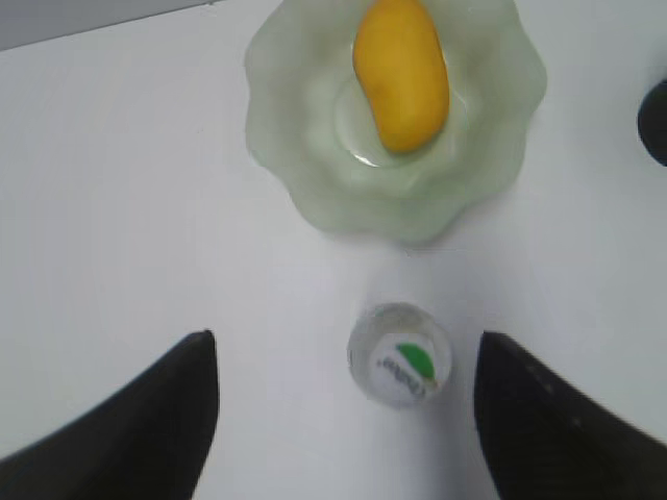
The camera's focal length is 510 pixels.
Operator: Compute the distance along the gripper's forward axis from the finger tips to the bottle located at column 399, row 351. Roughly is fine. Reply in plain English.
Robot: Projected onto the approach axis, the distance from the fingertips to the bottle located at column 399, row 351 comes to 9 cm.
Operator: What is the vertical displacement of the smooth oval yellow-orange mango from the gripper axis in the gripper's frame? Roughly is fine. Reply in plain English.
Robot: In the gripper frame, the smooth oval yellow-orange mango's up/down displacement from the approach line is 5 cm up.
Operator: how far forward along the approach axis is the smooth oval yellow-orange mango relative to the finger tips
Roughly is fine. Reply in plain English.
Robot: Along where the gripper points, the separation between its tips and the smooth oval yellow-orange mango is 27 cm.
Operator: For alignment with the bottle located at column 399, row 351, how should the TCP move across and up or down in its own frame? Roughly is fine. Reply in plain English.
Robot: The alignment correction needed for the bottle located at column 399, row 351 in gripper coordinates is 3 cm right and 6 cm down.
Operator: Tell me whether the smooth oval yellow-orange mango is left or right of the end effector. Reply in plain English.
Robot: The smooth oval yellow-orange mango lies to the gripper's right.
